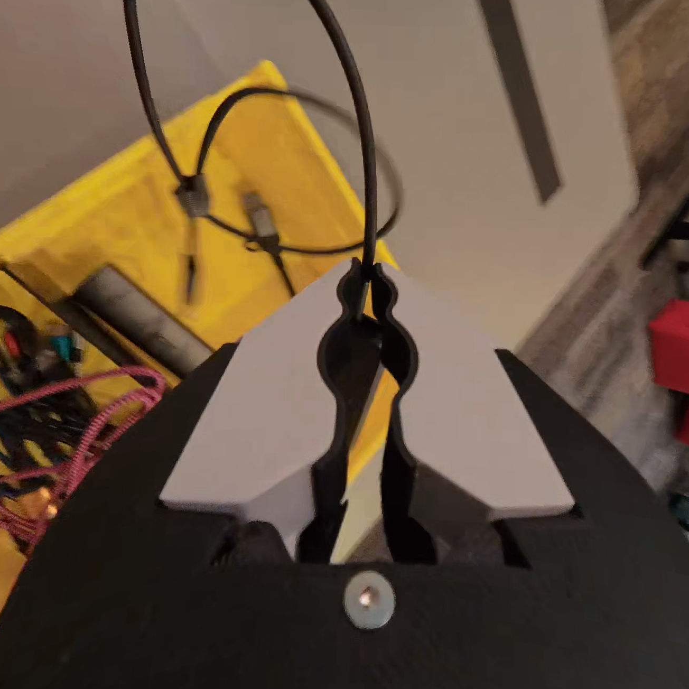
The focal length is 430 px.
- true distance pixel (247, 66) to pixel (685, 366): 103.4 in.
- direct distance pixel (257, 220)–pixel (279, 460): 9.9 in.
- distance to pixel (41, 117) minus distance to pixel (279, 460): 6.3 in.
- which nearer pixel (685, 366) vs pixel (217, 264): Pixel (217, 264).
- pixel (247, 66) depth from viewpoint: 10.8 in.
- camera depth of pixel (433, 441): 2.9 in.
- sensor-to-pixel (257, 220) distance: 11.6 in.
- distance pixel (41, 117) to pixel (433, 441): 11.0 in.
